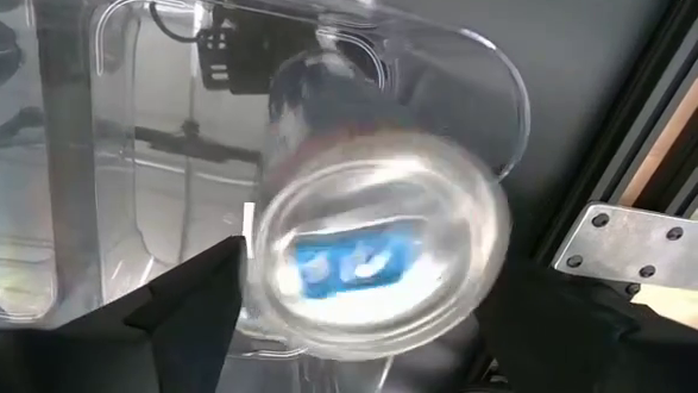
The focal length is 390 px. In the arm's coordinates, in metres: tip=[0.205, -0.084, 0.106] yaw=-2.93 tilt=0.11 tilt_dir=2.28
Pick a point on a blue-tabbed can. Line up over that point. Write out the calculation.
Blue-tabbed can: at (371, 256)
Spot straight below the gripper: (354, 246)
Gap right in the picture ≈ 0.001 m
Gap up in the picture ≈ 0.009 m (as if seen from straight overhead; perspective puts the point's pixel below the landing spot)
Picture right, in the arm's axes = (cos(yaw), sin(yaw)) = (cos(-2.93), sin(-2.93)) = (-0.978, -0.210)
Picture up, in the arm's axes = (-sin(yaw), cos(yaw)) = (0.210, -0.978)
Move = gap right × picture right + gap up × picture up = 0.001 × (-0.978, -0.210) + 0.009 × (0.210, -0.978) = (0.001, -0.009) m
Target = tip + move = (0.205, -0.084) + (0.001, -0.009) = (0.206, -0.093) m
Length of the move = √(0.001² + (-0.009)²) = 0.009 m
Lined up already (within 0.02 m)? 0.009 < 0.02, so yes
